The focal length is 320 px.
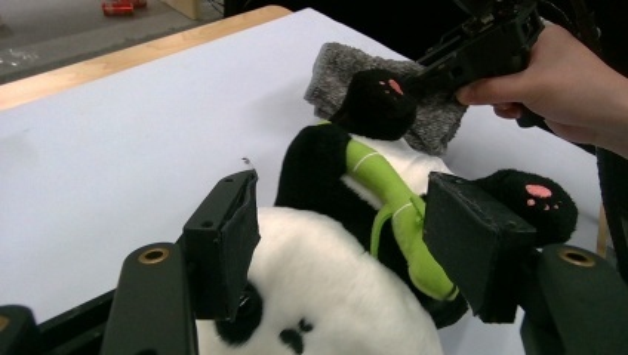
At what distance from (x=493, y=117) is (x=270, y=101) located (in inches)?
12.19

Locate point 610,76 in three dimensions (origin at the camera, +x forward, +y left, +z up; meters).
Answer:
(0.248, -0.230, 0.079)

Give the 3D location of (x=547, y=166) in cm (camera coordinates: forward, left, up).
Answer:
(39.8, -29.1, 1.4)

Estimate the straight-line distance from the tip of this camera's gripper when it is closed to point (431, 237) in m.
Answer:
0.032

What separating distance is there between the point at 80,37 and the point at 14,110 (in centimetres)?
155.3

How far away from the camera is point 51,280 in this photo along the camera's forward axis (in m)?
0.206

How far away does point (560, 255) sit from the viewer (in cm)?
6.4

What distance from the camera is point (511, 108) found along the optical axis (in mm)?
285

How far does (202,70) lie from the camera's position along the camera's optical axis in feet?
1.256

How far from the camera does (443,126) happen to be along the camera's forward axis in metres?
0.290

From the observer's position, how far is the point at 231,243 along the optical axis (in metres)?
0.075

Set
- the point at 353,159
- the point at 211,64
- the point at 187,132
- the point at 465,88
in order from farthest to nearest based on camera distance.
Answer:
the point at 211,64 > the point at 187,132 > the point at 465,88 > the point at 353,159

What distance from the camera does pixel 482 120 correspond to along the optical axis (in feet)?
1.426

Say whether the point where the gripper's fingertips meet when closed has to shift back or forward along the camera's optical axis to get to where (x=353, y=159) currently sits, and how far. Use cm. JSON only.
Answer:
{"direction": "forward", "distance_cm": 7.6}

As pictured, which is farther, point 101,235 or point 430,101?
point 430,101

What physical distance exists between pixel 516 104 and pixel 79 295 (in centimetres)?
36.6

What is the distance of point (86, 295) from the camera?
20.5 centimetres

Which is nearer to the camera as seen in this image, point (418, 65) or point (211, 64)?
point (418, 65)

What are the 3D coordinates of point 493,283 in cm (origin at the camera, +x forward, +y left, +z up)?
(6.9, -3.9, -2.3)

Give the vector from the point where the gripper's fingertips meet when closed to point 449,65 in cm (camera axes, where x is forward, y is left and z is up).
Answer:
(13.9, -9.7, 9.6)

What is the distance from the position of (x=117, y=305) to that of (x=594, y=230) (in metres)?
0.445

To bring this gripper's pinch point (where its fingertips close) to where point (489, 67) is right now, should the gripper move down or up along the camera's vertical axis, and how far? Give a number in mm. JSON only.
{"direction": "up", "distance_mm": 94}

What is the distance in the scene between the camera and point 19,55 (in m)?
1.324

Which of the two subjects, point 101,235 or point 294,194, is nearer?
point 294,194

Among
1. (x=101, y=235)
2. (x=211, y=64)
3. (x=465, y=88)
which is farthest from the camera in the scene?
(x=211, y=64)

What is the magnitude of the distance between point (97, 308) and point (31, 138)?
0.960 ft

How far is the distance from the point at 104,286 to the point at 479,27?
0.349 metres
